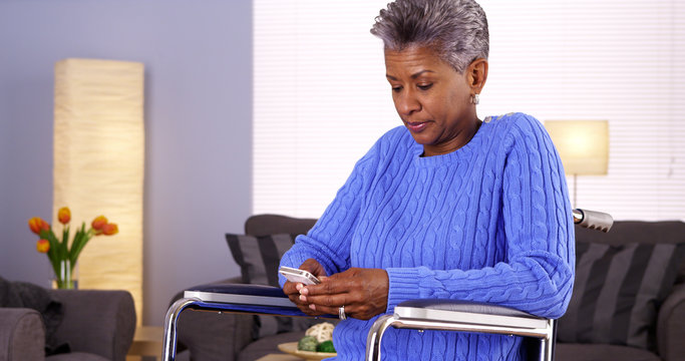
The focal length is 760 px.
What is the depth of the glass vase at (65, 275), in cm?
380.1
